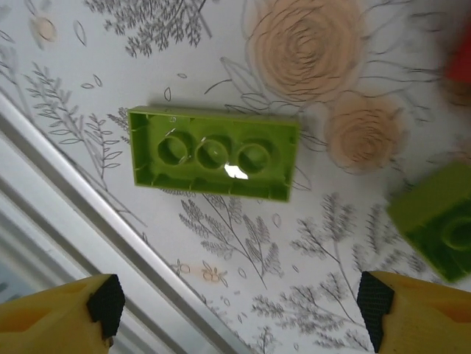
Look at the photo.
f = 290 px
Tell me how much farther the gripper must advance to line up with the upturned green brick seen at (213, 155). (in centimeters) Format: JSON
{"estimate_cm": 4}
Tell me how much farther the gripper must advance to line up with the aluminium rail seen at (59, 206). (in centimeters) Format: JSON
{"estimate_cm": 6}
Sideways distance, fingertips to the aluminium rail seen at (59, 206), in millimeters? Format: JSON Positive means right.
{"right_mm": -93}
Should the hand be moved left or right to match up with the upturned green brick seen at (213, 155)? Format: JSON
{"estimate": "left"}
